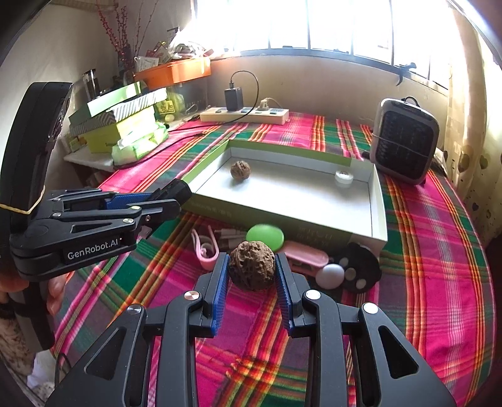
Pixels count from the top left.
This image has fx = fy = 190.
1. If motion from the white ball's position to the wrinkled brown walnut's position continued one more equal step, would it end up to the right or left of the wrinkled brown walnut?
left
2. To reach the pink clip starting at the white ball, which would be the wrong way to move in the image, left or right?
right
3. Dragging both straight at the camera, does the wrinkled brown walnut reach it after the pink clip?
no
4. Suppose the wrinkled brown walnut and the pink clip traded spots. Would the wrinkled brown walnut then be farther from the camera than the pink clip?
yes
